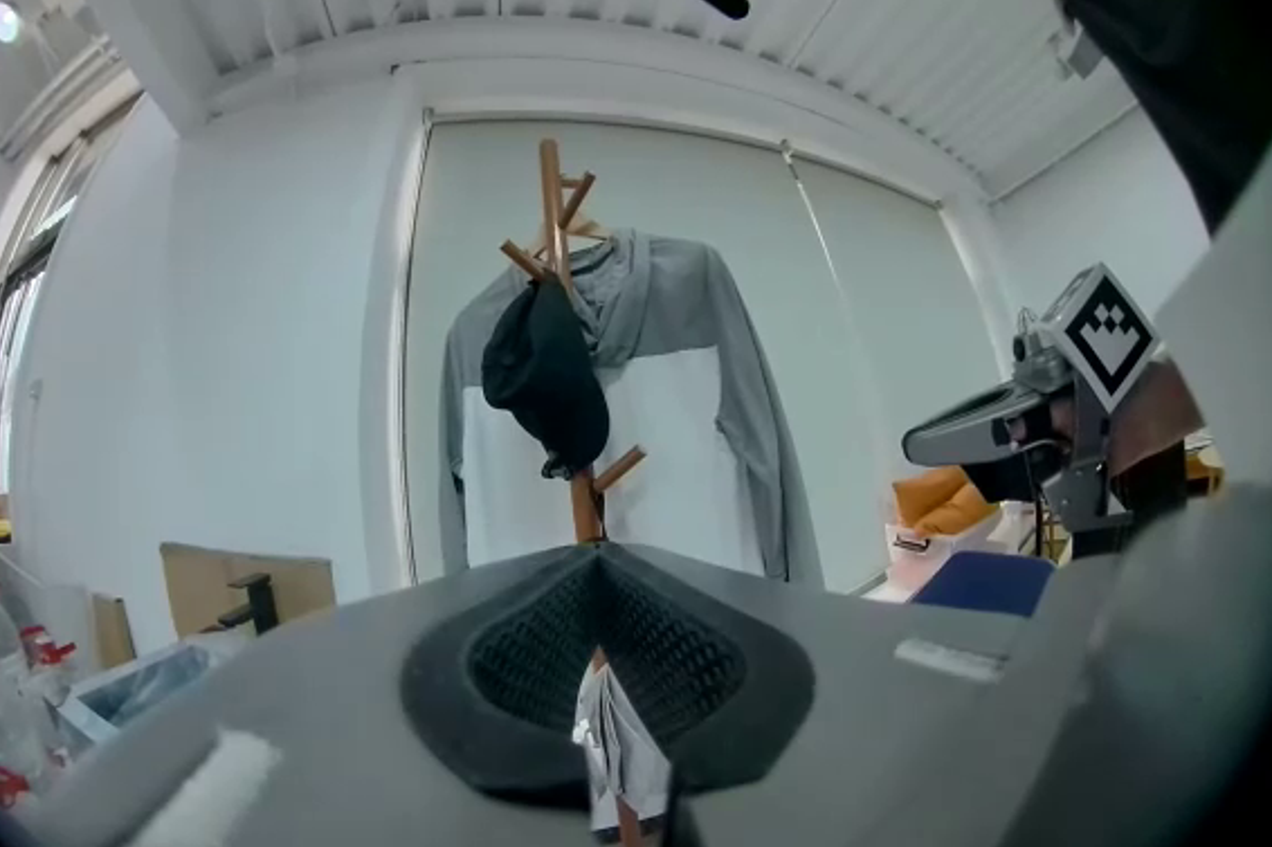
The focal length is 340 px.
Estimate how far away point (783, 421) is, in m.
0.375
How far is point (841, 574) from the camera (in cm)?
102.9
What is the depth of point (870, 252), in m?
1.513
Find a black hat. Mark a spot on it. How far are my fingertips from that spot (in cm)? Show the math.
Where the fingertips would meet: at (622, 533), depth ~ 11.0 cm
Black hat: at (538, 374), depth ~ 34.0 cm
Ahead = object depth - fingertip depth = 34.0 - 11.0 = 23.0 cm
Right of the fingertips ~ -7.0 cm
Down from the fingertips ~ -5.7 cm
Straight-line distance = sqrt(ahead**2 + right**2 + down**2) = sqrt(23.0**2 + (-7.0)**2 + (-5.7)**2) = 24.7 cm
